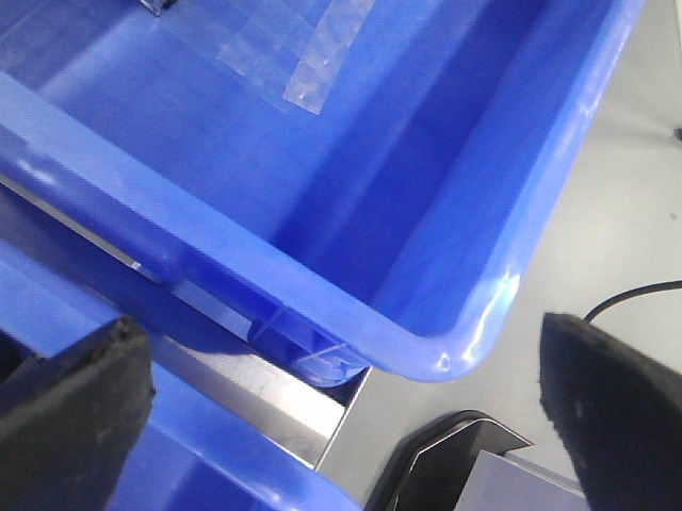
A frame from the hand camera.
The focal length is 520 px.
1. Which sits closer to the camera, point 318,448 or point 571,163, in this frame?
Of point 318,448 and point 571,163, the camera is closer to point 571,163.
2. Which sits closer to the camera, point 482,291 or point 80,32, in this frame?
Of point 482,291 and point 80,32, the camera is closer to point 482,291.
3. Which sits closer to the camera, point 368,193 or point 523,262, in this frame?
Of point 368,193 and point 523,262, the camera is closer to point 523,262.
4. For this image, determine the depth of point 341,78. A rough figure will do.
Looking through the camera, point 341,78 is about 411 mm away.
5. how far away is point 341,78 from point 368,193
A rough figure will do.
The distance separating point 368,193 and point 341,78 is roughly 99 mm.
